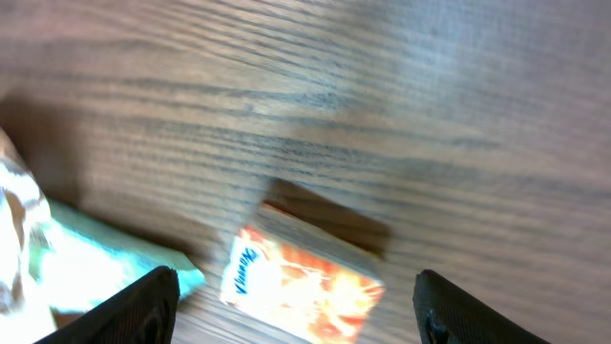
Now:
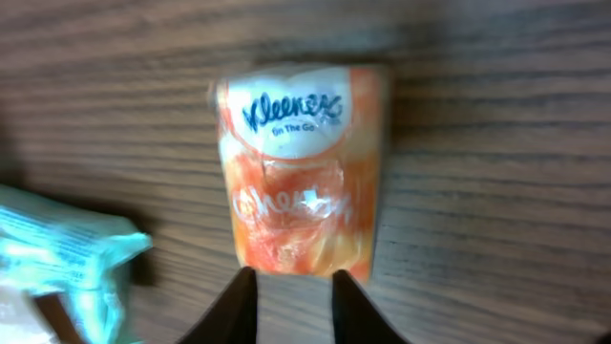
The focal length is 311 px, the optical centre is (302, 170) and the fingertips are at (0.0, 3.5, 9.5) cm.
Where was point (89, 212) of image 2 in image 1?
[149, 244]
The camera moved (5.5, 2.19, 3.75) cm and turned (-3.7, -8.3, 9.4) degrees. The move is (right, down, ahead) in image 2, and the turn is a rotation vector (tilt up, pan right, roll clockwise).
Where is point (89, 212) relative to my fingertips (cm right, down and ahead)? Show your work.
Same point in image 1: (149, 244)
Lens distortion: small
Corrected for the turn = (149, 244) rotated by (3.7, 8.3, -9.4) degrees = (214, 238)
Disparity in x = 214 - 89 = 125 px
Pixels from centre = 214 - 302 = -88 px
Depth = (focal length * move right - pixels from centre * move ahead) / disparity = (311 * 5.5 - (-88) * 3.75) / 125 = (1710.5 - (-330)) / 125 = 2040.5 / 125 = 16.3 cm
Right of the camera = (x - centre x) * depth / focal length = (89 - 302) * 16.3 / 311 = -11.2 cm
Down from the camera = (y - centre y) * depth / focal length = (212 - 170) * 16.3 / 311 = 2.2 cm
Offset = (right, down, depth) - fingertips = (-11.2, 2.2, 16.3) - (0.0, 3.5, 9.5) = (-11.2, -1.3, 6.8) cm
If I closed now, would that point be between the fingertips? no
